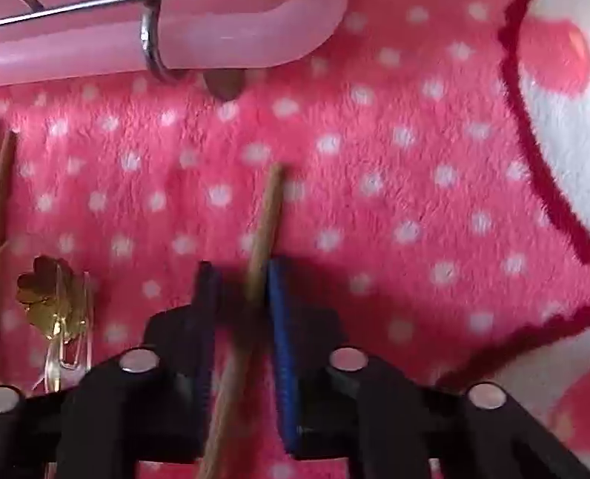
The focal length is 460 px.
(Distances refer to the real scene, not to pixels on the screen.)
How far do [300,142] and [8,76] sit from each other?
0.324 feet

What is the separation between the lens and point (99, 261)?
0.449 feet

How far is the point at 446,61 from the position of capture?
13.2 centimetres

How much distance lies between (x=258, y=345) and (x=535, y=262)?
0.271 ft

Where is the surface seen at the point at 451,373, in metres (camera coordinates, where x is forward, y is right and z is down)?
(0.119, 0.044, 0.038)

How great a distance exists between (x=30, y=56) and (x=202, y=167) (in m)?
0.066

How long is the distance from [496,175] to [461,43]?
4.5 cm

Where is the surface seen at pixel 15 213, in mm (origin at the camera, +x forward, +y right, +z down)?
(143, -100, -6)

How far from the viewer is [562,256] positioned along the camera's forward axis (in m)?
0.118

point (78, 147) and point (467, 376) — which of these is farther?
point (78, 147)

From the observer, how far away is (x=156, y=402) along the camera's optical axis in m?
0.078

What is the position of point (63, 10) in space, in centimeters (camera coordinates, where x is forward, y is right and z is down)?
(10.4, -6.5, -6.2)

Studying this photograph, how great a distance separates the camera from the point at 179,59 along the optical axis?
0.360 feet

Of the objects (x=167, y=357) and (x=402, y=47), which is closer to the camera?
(x=167, y=357)

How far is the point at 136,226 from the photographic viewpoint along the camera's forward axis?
0.450ft

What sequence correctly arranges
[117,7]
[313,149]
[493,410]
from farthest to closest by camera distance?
[313,149] > [117,7] > [493,410]

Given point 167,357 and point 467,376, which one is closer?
point 167,357

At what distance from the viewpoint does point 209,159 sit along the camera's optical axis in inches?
5.40

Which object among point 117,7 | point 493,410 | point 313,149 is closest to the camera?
point 493,410

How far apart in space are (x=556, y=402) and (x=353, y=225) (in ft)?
0.270

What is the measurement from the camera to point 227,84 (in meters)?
0.137

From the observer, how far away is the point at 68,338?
5.14 inches

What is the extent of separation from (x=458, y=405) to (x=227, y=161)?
96 millimetres
